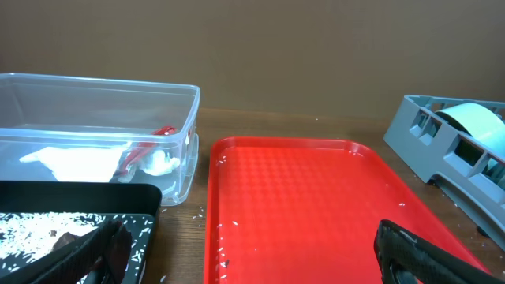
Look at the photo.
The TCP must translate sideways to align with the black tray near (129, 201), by fifteen centimetres left.
